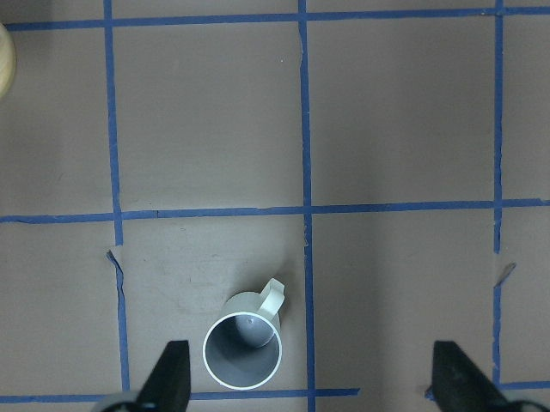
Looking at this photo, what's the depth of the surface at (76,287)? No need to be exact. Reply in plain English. 508 mm or so.
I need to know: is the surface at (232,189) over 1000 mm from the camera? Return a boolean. False
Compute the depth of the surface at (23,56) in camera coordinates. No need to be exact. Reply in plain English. 492 mm from the camera.
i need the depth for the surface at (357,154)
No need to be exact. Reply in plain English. 500 mm or so.
